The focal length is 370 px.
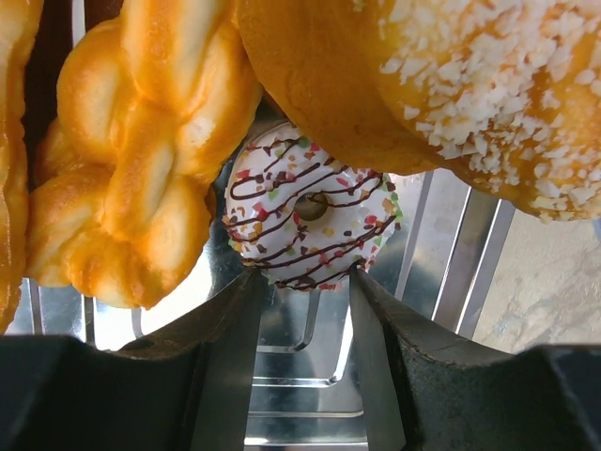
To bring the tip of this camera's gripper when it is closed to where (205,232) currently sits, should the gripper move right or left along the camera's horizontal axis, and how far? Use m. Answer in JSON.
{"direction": "left", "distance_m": 0.041}

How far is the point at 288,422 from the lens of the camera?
0.21 metres

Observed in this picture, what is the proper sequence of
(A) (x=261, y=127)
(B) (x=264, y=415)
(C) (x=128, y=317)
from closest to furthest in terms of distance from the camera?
(A) (x=261, y=127)
(C) (x=128, y=317)
(B) (x=264, y=415)

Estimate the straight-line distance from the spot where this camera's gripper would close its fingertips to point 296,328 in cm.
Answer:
5.2

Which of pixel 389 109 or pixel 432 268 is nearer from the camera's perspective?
pixel 389 109

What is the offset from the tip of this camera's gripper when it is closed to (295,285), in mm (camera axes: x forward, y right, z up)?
(2, -4, -4)

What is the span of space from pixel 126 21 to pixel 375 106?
9.2cm

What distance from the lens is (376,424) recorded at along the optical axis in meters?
0.10

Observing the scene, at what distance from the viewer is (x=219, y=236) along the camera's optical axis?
0.17 m

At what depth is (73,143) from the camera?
0.407 ft

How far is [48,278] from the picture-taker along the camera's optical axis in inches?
5.32

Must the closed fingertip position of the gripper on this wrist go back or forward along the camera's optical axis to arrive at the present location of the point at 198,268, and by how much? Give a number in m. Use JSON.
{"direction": "forward", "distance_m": 0.024}

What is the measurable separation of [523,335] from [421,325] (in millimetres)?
166

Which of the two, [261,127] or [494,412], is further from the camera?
[261,127]

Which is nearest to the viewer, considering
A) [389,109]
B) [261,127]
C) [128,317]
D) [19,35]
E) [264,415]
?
[389,109]

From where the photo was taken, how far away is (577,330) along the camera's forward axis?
22.0cm

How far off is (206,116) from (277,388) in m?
0.15

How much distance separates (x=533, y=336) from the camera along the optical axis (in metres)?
0.22

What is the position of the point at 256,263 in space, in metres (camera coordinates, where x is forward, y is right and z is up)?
(0.145, -0.020, -0.013)

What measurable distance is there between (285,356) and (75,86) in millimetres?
151

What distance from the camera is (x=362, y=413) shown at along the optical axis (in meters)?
0.21

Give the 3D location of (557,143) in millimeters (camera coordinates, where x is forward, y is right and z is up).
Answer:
(64, 43, 15)

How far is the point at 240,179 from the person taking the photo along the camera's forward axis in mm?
137

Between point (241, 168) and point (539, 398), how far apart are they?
12.0cm

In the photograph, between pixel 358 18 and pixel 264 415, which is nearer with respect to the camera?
pixel 358 18

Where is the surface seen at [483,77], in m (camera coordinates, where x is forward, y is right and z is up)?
(0.060, 0.029, 0.025)

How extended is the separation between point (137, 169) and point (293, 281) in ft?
0.23
